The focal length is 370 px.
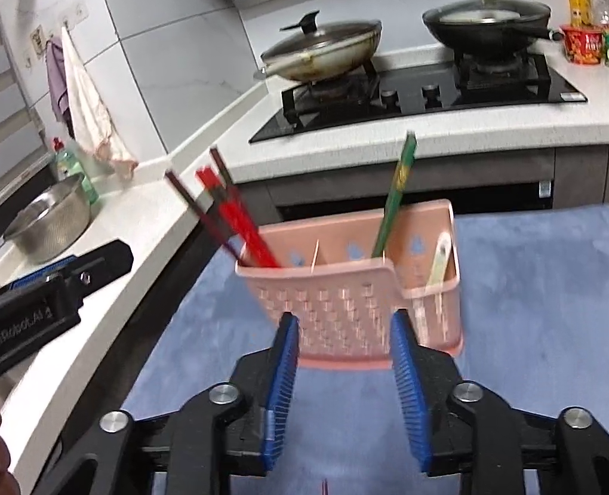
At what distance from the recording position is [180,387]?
42.2cm

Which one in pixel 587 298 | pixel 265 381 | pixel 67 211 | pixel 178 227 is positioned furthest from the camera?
pixel 67 211

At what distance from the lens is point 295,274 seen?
29.1cm

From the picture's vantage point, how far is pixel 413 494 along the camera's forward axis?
0.816 feet

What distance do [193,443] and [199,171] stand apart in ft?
0.940

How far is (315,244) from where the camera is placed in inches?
13.84

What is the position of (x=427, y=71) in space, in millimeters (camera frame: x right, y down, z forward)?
(338, -495, 913)

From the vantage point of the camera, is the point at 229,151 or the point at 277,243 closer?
the point at 277,243

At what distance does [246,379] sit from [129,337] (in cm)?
53.4

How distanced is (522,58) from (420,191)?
0.454 meters

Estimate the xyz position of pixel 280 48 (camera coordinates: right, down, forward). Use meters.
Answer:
(-0.071, -0.497, 0.833)

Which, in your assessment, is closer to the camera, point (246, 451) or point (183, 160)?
point (246, 451)

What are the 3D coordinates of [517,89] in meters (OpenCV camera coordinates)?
(0.453, -0.340, 0.647)

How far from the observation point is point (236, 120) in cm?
105.0

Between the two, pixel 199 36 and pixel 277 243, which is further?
pixel 199 36

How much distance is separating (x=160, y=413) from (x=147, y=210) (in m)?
0.465

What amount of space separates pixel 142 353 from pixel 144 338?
2.6 centimetres

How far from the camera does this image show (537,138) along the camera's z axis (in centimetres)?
52.9

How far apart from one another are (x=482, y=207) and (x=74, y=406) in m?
0.792

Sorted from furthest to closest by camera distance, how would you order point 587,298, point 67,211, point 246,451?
point 67,211 → point 587,298 → point 246,451

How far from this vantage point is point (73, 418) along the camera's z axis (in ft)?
1.349

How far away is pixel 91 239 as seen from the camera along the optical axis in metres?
0.735

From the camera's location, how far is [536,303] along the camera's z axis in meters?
0.340
